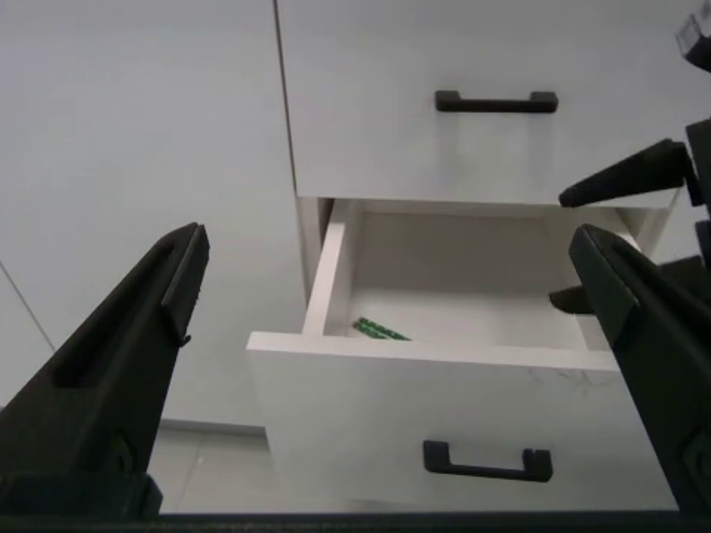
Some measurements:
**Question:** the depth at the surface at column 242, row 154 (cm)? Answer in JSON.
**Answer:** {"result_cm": 47.4}

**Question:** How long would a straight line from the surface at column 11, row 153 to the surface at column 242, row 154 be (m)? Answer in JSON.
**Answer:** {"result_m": 0.242}

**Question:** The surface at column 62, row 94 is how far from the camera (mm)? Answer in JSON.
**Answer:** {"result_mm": 452}

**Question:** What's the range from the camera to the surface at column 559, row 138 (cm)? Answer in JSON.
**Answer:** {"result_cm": 44.2}

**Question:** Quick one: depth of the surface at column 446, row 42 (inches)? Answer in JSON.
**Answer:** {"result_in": 15.8}

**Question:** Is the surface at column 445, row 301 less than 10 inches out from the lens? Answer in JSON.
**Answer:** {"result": false}

